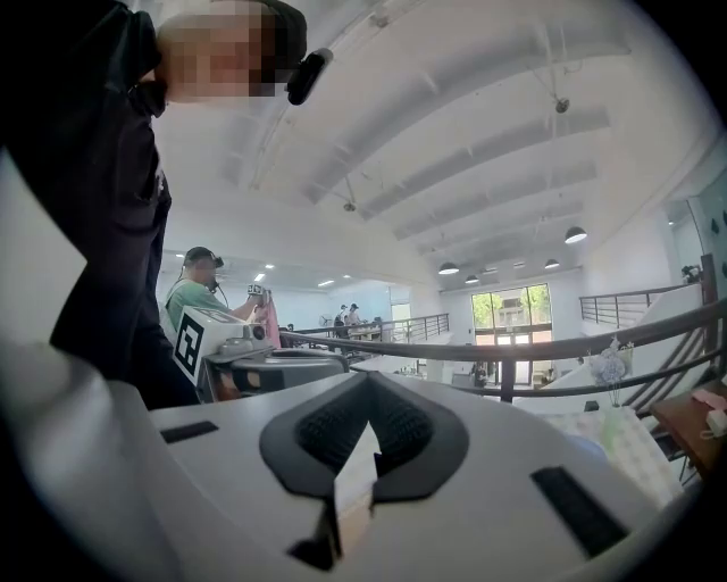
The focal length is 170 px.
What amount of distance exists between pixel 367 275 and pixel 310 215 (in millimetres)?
1891

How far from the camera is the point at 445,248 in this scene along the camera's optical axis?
4952 mm

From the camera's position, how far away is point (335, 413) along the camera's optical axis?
0.239 ft

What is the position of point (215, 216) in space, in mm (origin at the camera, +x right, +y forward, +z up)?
(-2362, 2044, 1125)

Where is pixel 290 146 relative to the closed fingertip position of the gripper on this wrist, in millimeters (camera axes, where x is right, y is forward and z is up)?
(-1064, 1762, 2036)

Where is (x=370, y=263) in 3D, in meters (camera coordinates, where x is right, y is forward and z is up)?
(0.084, 4.127, 0.624)

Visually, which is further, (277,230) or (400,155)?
(277,230)

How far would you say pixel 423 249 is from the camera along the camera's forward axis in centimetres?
527.7

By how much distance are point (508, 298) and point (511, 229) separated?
254.5cm

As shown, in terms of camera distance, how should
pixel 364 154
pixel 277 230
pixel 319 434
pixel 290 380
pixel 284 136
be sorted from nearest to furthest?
pixel 319 434, pixel 290 380, pixel 284 136, pixel 364 154, pixel 277 230

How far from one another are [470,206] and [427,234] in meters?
1.36

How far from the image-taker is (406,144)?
2164 mm

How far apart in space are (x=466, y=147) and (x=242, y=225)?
3.89 metres

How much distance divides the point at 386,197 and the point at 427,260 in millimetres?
3044

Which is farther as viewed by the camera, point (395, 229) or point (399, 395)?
point (395, 229)

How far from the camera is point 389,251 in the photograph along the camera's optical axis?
4571 millimetres

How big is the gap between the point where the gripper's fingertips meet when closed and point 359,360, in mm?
4086

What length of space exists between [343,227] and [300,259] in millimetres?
1253

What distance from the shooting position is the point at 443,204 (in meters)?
3.58

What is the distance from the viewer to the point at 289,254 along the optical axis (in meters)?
2.87

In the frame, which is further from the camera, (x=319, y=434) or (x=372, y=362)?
(x=372, y=362)

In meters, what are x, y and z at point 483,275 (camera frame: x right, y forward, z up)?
(4.128, 5.466, 0.473)

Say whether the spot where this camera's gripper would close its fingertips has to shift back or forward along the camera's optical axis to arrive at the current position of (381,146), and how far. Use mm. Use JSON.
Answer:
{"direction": "forward", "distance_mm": 1871}

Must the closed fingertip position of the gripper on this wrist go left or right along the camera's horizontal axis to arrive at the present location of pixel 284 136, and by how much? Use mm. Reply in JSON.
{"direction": "left", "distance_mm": 990}

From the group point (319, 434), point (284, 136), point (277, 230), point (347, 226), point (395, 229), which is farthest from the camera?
point (395, 229)

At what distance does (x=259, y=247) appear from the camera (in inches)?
99.73

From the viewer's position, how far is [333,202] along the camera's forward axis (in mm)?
3195
